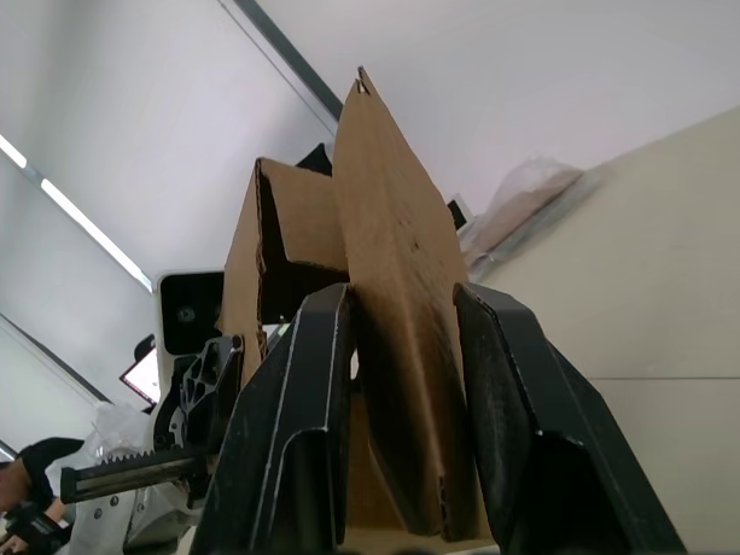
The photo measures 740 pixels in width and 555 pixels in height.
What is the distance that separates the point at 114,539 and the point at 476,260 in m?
0.502

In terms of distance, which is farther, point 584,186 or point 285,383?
point 584,186

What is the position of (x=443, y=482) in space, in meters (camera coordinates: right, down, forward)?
(0.011, 0.031, 0.073)

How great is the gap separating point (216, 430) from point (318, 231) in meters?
0.069

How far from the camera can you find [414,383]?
0.079 metres

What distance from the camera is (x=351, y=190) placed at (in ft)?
0.355

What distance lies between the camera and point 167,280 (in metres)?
0.233

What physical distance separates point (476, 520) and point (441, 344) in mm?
30

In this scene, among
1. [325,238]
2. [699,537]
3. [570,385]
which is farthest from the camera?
[699,537]

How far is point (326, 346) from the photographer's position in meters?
0.068

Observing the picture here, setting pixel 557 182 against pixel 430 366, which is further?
pixel 557 182

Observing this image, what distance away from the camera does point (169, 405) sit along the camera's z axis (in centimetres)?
21.2

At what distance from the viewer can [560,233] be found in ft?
1.901

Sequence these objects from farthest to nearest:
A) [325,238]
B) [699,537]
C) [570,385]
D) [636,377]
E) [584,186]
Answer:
[584,186] → [636,377] → [699,537] → [325,238] → [570,385]

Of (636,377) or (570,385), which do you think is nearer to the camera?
(570,385)

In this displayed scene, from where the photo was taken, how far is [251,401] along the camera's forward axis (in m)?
0.064

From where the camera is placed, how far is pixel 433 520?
0.239 ft

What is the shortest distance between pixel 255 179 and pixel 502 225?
1.827ft

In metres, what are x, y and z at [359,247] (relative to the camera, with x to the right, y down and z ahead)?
(-0.002, -0.006, 0.101)

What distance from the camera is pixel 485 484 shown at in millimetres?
72

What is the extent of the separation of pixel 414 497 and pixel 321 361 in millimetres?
30

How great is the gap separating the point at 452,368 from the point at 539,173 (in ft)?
2.240

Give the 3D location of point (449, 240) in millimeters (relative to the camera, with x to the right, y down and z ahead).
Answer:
(21, -10, 127)
